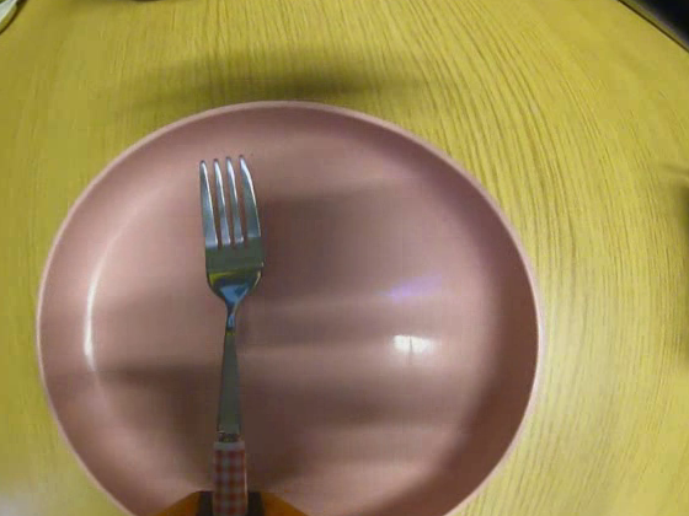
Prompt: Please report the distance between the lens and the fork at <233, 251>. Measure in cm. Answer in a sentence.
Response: Measured from the camera, the fork at <233, 251> is 15 centimetres away.

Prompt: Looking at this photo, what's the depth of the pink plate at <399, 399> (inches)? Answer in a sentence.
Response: The range from the camera to the pink plate at <399, 399> is 6 inches.

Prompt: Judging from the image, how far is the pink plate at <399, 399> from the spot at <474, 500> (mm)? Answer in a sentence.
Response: Between the pink plate at <399, 399> and the spot at <474, 500>, the distance is 72 millimetres.

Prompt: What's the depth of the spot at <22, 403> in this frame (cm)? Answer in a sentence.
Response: Seen from the camera, the spot at <22, 403> lies at a depth of 17 centimetres.

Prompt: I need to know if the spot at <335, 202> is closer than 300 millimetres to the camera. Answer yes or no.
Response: Yes.

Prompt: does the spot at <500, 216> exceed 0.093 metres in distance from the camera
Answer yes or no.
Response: Yes.

